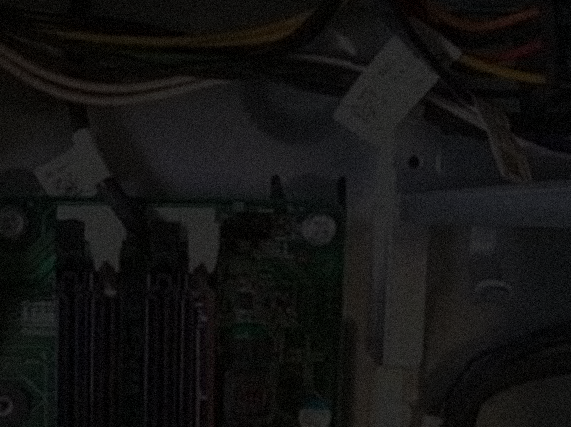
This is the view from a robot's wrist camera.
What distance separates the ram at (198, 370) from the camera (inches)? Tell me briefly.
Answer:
Estimated at 6.7 inches.
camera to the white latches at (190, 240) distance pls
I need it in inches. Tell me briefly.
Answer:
Roughly 6.5 inches.
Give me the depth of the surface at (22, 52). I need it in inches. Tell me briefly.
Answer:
Roughly 6.6 inches.
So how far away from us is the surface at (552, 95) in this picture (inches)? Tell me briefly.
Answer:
Close to 6.8 inches.
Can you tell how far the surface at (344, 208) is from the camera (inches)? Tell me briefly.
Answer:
Somewhere near 7.8 inches.
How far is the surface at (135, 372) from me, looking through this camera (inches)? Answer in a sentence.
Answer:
It's about 6.9 inches away.
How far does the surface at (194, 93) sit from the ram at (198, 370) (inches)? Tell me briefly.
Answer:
About 2.6 inches apart.
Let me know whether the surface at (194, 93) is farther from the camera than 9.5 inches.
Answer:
no
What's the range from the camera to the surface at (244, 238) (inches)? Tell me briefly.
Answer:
About 7.2 inches.
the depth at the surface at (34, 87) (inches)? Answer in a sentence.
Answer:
The depth is 7.2 inches.
